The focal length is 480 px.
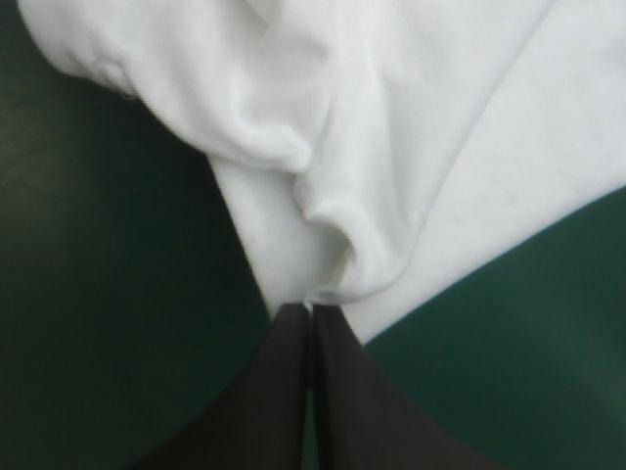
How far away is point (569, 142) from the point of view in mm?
147

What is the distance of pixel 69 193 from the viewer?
12.5 centimetres

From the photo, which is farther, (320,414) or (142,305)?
(142,305)

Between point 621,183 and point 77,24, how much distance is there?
157 mm

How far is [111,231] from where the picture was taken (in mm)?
131

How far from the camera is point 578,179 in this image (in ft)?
0.49

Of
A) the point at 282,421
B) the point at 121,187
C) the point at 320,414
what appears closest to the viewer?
the point at 282,421

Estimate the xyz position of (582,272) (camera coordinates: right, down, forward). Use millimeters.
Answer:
(90, 20, 161)

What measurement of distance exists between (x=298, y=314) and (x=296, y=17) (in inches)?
2.59

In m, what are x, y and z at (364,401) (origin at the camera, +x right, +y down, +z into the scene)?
(0.009, 0.029, 0.075)

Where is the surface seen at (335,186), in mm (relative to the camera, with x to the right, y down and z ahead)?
(7, -6, 117)

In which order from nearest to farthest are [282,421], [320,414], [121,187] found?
[282,421] → [320,414] → [121,187]

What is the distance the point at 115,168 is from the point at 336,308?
0.218 ft

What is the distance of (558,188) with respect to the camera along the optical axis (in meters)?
0.15

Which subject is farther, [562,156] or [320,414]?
[562,156]

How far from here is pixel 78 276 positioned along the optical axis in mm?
134

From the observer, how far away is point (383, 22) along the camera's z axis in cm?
11.5

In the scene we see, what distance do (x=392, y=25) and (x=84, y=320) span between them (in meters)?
0.12

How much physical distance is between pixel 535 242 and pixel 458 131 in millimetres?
54

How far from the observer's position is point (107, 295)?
137 millimetres

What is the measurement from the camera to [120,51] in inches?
4.06

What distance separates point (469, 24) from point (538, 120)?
4.3cm

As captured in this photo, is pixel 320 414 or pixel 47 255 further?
pixel 47 255
